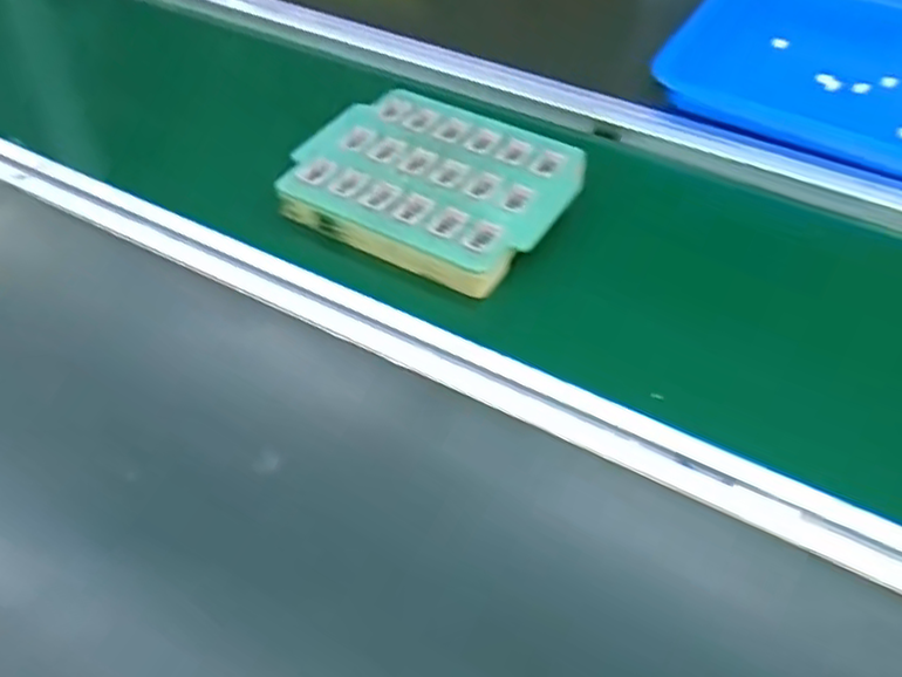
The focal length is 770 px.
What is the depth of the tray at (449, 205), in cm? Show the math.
Edges: (309, 137), (548, 231)
Actual size ~ 21.9 cm
Size in pixels = sqrt((548 - 309)**2 + (231 - 137)**2) = 257 px
Depth = focal length * actual size / size in pixels = 770 * 21.9 / 257 = 65.6 cm
